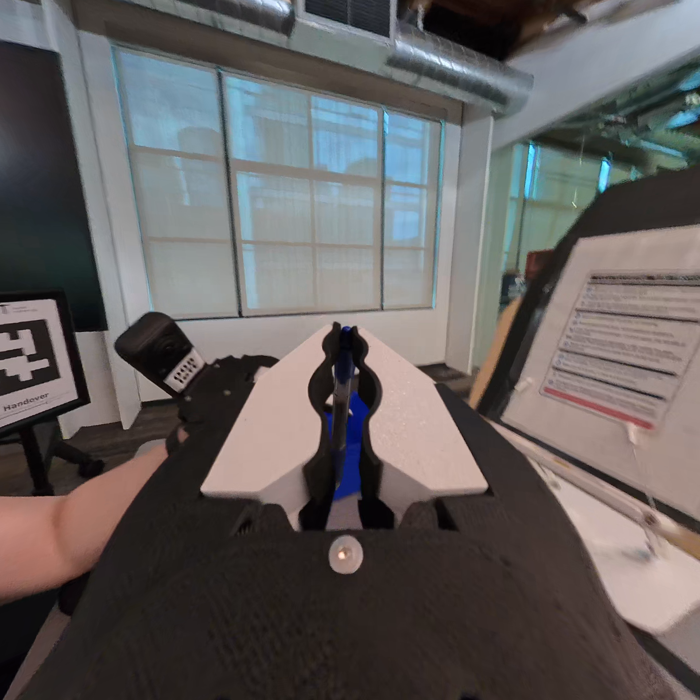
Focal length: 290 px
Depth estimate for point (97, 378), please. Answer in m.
It's 2.23 m away.
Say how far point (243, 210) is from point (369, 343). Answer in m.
Somewhere around 3.02 m.
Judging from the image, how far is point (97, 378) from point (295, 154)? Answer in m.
Straight line: 2.54 m.
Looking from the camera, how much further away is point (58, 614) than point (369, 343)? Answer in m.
Roughly 0.22 m.
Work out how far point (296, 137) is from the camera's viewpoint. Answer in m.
Depth: 2.72 m.
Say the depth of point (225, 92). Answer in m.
I'd estimate 2.45 m.
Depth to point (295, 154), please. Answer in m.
The depth is 2.75 m.
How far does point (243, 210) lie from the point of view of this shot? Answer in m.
It's about 2.68 m away.
